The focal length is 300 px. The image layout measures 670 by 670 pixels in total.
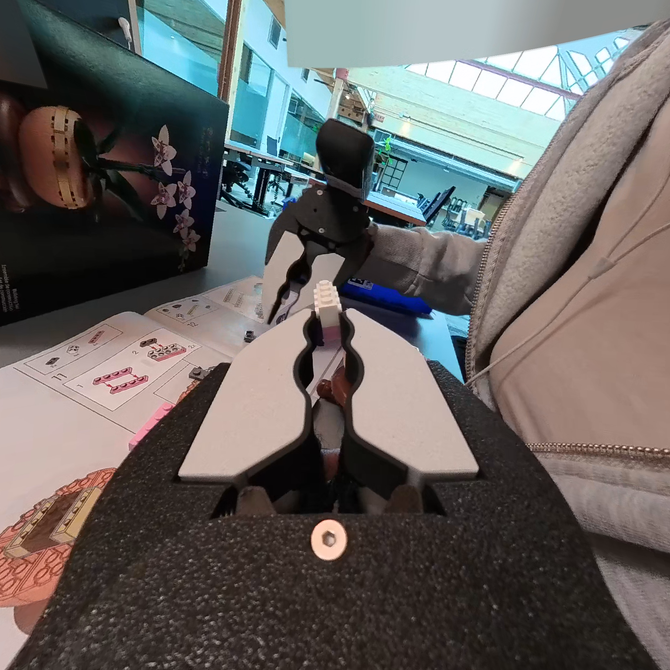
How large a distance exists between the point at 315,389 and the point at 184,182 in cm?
25.2

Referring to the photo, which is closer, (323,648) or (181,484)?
(323,648)

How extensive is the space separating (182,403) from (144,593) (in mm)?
44

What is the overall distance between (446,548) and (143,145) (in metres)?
0.328

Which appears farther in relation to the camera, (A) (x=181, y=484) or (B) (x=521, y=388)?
(B) (x=521, y=388)

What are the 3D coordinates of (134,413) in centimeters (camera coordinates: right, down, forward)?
(-12.2, 4.7, 17.9)

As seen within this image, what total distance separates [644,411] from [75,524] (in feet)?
0.834

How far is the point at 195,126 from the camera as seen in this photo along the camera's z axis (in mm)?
288

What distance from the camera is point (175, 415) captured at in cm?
7.7

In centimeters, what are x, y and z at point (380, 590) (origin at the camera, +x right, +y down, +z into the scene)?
(0.7, 3.8, 4.4)

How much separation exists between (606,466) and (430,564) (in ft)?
0.470

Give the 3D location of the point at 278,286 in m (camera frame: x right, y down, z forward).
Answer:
(-0.053, -0.045, 0.277)

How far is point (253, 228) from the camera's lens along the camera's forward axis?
697mm

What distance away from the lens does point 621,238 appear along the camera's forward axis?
0.188 meters

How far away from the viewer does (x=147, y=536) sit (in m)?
0.054

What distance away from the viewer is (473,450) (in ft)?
0.225

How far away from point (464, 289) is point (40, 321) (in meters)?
0.422

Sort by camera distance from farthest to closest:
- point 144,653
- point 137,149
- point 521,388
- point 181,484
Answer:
point 137,149
point 521,388
point 181,484
point 144,653

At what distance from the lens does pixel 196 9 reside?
3905mm

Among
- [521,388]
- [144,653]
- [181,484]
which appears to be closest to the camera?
[144,653]

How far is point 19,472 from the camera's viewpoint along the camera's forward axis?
0.135 m

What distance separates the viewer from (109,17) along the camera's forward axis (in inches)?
11.94

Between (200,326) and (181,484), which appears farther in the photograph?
(200,326)
